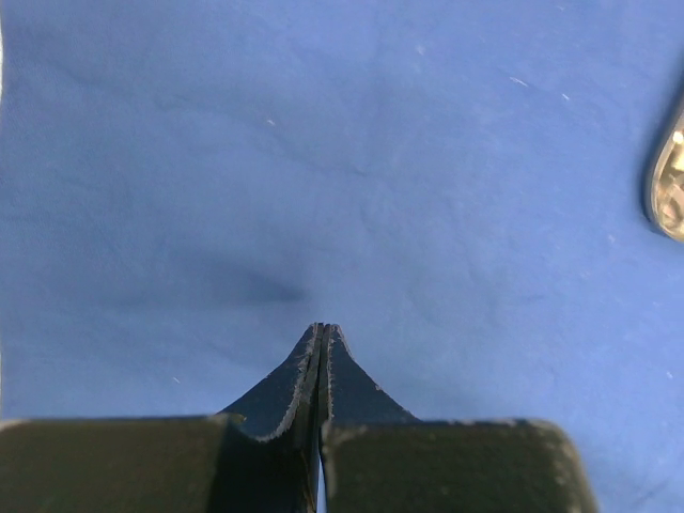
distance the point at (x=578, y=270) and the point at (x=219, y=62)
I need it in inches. 7.4
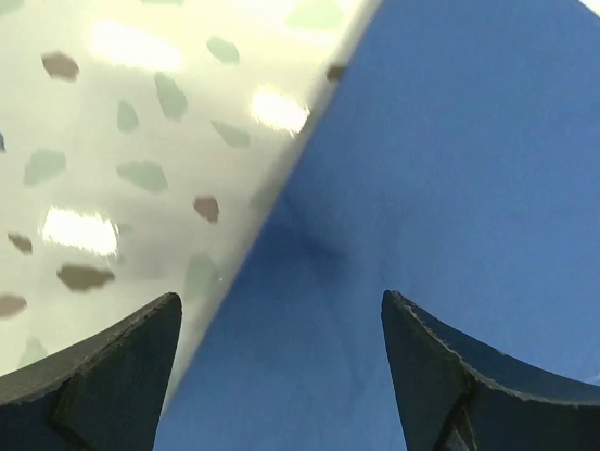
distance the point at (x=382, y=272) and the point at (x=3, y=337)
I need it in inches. 5.9
